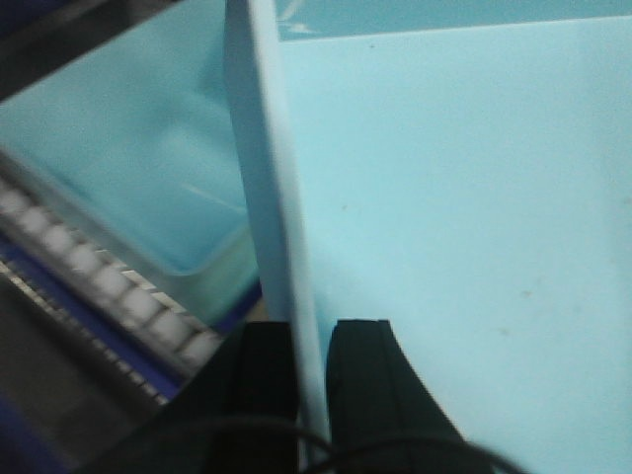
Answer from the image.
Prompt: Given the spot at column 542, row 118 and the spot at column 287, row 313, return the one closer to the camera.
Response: The spot at column 287, row 313

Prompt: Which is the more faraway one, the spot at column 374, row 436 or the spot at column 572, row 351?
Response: The spot at column 572, row 351

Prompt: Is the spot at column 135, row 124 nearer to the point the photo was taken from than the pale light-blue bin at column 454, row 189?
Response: No

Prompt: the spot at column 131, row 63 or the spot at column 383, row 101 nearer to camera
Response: The spot at column 383, row 101

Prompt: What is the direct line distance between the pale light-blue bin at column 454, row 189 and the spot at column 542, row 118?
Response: 5.5cm

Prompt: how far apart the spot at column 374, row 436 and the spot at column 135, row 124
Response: 46.5cm

